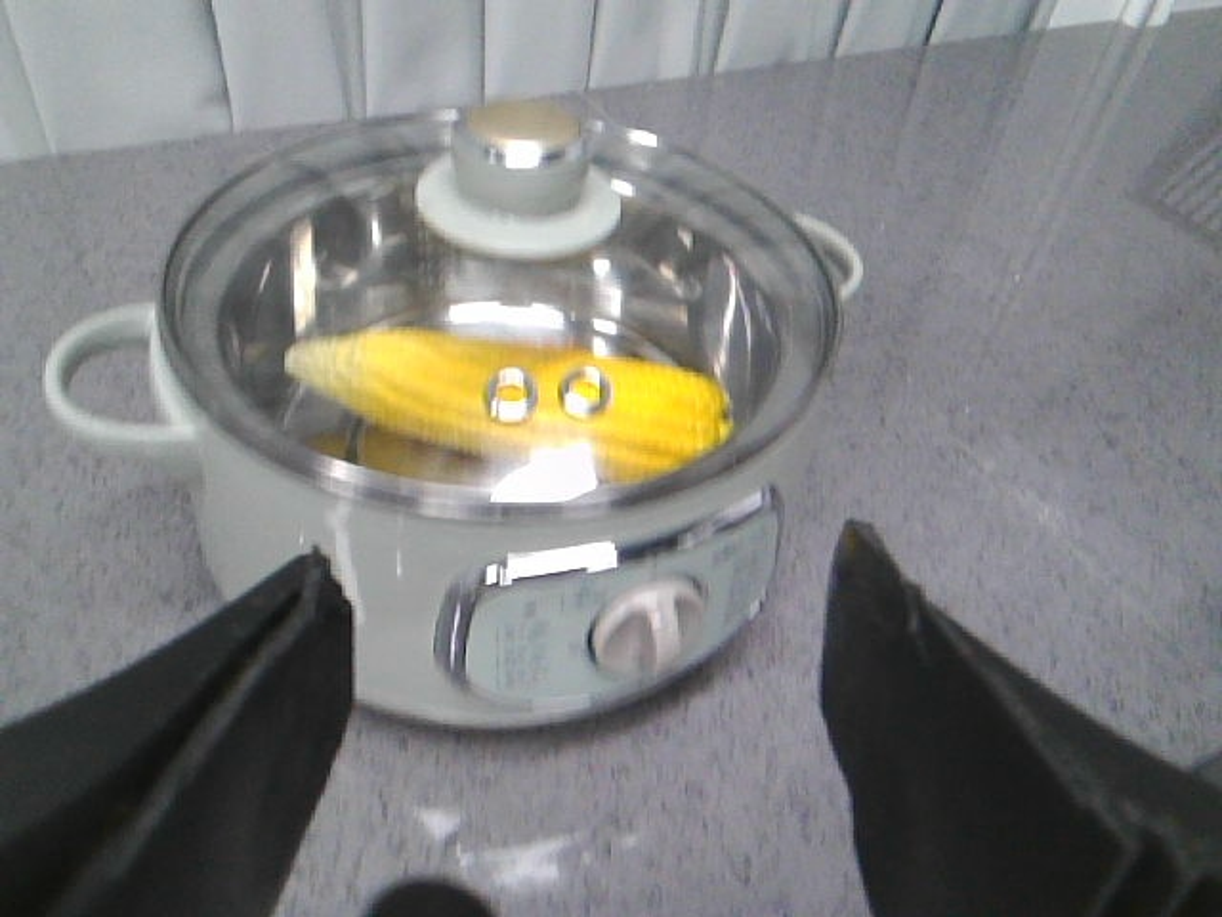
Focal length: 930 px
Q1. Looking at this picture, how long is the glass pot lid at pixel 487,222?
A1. The longest measurement of the glass pot lid at pixel 487,222 is around 22.7 centimetres.

